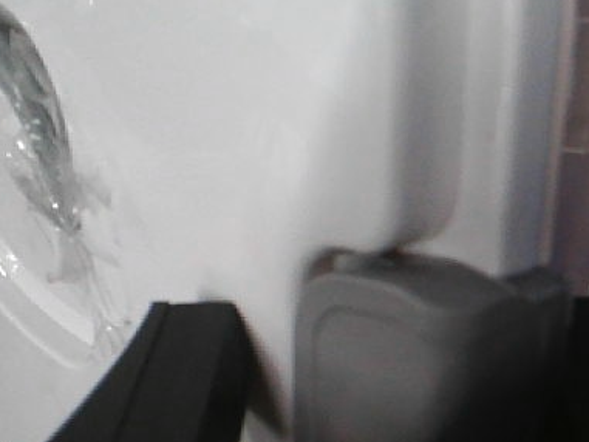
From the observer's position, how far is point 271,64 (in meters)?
0.096

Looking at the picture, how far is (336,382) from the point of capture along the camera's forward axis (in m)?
0.093

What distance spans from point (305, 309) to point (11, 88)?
0.283 feet

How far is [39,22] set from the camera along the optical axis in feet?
0.453

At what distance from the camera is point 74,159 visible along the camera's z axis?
0.484 feet

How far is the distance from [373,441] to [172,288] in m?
0.054

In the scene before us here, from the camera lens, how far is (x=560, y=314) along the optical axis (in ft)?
0.290

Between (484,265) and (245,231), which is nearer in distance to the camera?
(484,265)

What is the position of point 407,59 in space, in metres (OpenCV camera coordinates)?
(0.012, -0.017, 0.080)

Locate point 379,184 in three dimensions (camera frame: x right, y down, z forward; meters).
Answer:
(0.010, -0.004, 0.087)

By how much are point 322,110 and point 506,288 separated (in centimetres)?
2.9

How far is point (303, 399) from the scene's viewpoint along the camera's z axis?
0.330 ft

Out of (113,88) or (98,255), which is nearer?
(113,88)

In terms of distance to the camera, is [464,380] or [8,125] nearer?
[464,380]

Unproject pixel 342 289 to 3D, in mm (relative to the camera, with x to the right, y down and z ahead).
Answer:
(6, 8, 90)

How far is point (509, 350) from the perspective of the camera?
3.28 inches

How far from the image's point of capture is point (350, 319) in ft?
0.294

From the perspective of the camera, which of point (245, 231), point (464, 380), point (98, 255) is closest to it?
point (464, 380)

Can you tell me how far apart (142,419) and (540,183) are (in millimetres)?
49

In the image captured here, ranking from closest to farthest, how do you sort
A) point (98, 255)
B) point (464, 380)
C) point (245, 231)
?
point (464, 380) < point (245, 231) < point (98, 255)

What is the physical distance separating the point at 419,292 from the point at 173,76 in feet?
0.173

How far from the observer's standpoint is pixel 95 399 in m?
0.088

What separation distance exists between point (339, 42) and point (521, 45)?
20mm
